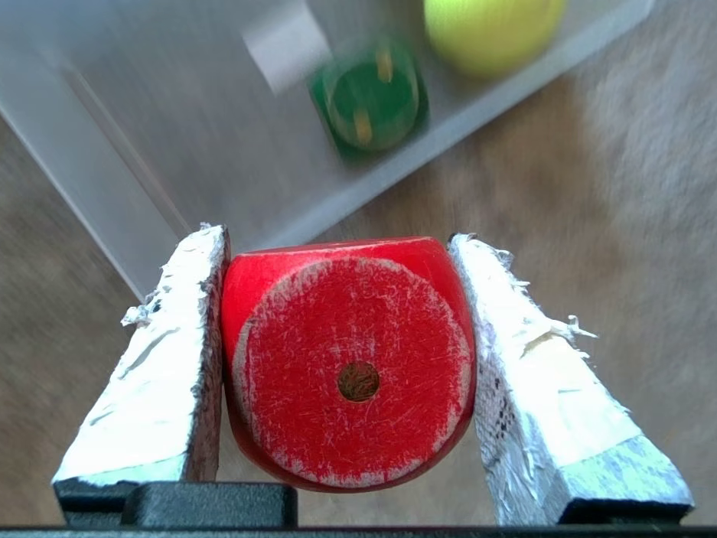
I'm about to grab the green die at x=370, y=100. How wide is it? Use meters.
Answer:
0.053 meters
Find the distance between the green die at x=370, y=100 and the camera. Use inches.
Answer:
9.9 inches
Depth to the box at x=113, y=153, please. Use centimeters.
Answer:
31.0 centimeters
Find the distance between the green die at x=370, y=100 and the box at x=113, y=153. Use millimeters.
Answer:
165 millimeters
